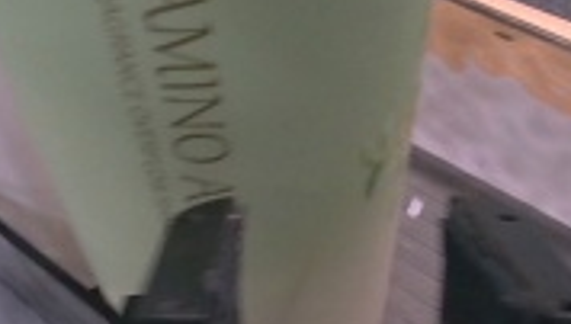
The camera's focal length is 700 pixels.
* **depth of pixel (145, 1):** 9.1 cm
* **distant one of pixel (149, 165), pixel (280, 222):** pixel (280, 222)
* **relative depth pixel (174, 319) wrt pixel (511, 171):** -19.3 cm
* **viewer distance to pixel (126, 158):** 9.8 cm
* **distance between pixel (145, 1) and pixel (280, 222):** 4.2 cm
